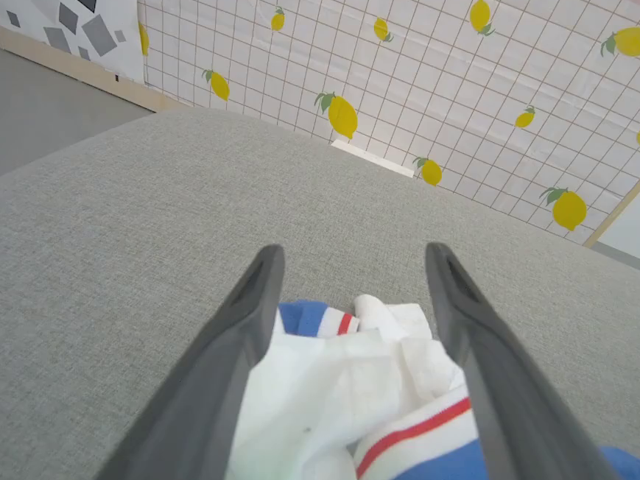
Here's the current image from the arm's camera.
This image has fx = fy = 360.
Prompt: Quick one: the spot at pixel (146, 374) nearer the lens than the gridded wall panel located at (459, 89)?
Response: Yep.

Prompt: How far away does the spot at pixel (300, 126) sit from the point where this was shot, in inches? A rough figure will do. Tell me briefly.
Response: 36 in or so.

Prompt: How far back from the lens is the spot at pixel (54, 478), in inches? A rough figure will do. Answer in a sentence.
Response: The camera is 5 in from the spot at pixel (54, 478).

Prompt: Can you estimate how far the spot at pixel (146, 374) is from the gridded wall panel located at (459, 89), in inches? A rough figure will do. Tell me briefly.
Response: Estimated: 31 in.

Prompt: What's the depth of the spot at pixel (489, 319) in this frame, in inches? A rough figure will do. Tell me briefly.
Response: Close to 3 in.

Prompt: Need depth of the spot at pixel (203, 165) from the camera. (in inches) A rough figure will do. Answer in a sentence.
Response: Its depth is about 12 in.

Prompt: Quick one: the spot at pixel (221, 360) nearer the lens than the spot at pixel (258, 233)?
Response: Yep.

